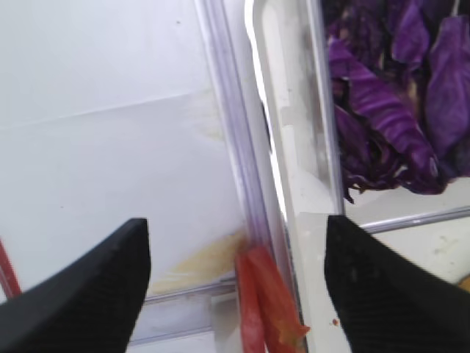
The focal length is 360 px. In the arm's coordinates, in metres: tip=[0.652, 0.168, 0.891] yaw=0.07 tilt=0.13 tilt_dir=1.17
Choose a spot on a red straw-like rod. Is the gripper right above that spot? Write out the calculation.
Red straw-like rod: at (9, 282)
Where the gripper would land: (225, 162)
Gap right in the picture ≈ -0.143 m
Gap up in the picture ≈ -0.079 m
Picture right, in the arm's axes = (cos(yaw), sin(yaw)) = (cos(0.07), sin(0.07)) = (0.998, 0.070)
Picture up, in the arm's axes = (-sin(yaw), cos(yaw)) = (-0.070, 0.998)
Move = gap right × picture right + gap up × picture up = -0.143 × (0.998, 0.070) + (-0.079) × (-0.070, 0.998) = (-0.137, -0.089) m
New position = tip + move = (0.652, 0.168) + (-0.137, -0.089) = (0.515, 0.079) m
Length of the move = √((-0.137)² + (-0.089)²) = 0.163 m
Lined up (within 0.02 m)? 0.163 ≥ 0.02, so no
